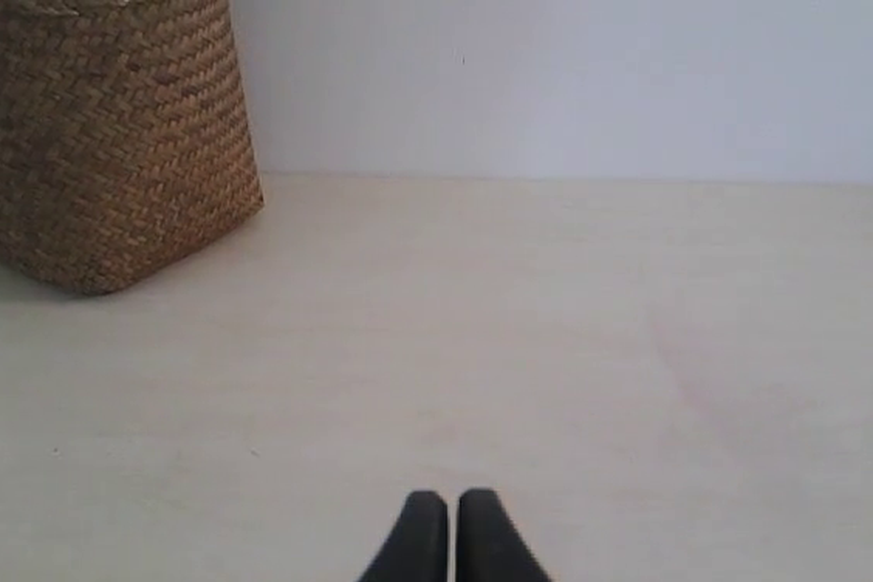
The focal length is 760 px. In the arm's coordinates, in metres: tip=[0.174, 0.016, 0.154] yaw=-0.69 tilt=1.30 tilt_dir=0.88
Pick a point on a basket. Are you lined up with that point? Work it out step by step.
Basket: at (109, 140)
Going straight down, the gripper lands: below the image
Offset right in the image ~ -0.201 m
Offset up in the image ~ 0.350 m
Image right, in the arm's axes = (cos(yaw), sin(yaw)) = (cos(-0.69), sin(-0.69)) = (0.771, -0.637)
Image up, in the arm's axes = (-sin(yaw), cos(yaw)) = (0.637, 0.771)
Move = offset right * image right + offset up * image up = -0.201 * (0.771, -0.637) + 0.350 * (0.637, 0.771) = (0.068, 0.398) m
Target = tip + move = (0.174, 0.016) + (0.068, 0.398) = (0.242, 0.414) m
Distance to move = sqrt(0.068**2 + 0.398**2) = 0.404 m
Lined up (within 0.02 m)? 0.404 >= 0.02, so no
